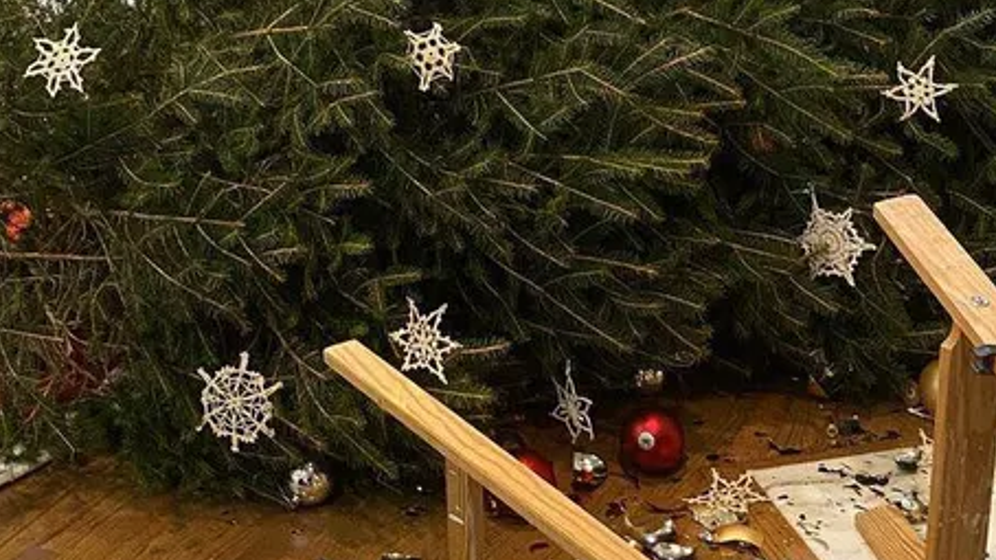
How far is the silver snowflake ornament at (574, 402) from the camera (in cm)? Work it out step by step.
Edge pixels: (568, 360), (589, 443)
Physical span ≈ 13.9 cm
Span in pixels = √((589 − 568)² + (443 − 360)²) = 86 px
Focal length ≈ 1720 px
Depth = focal length × physical span / span in pixels = 1720 × 13.9 / 86 = 278.0 cm
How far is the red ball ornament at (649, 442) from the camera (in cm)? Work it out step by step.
Edge pixels: (653, 408), (653, 477)
Physical span ≈ 10.7 cm
Span in pixels = 477 − 408 = 69 px
Depth = focal length × physical span / span in pixels = 1720 × 10.7 / 69 = 266.7 cm
